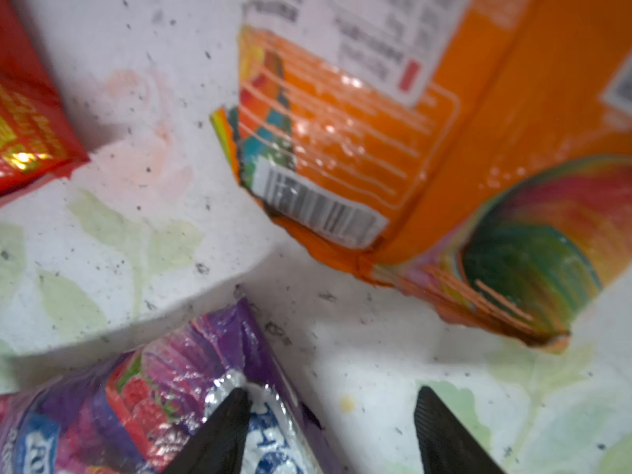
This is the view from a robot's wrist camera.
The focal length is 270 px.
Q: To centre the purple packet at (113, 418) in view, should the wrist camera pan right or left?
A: left
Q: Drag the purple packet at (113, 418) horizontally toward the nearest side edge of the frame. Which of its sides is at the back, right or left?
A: right
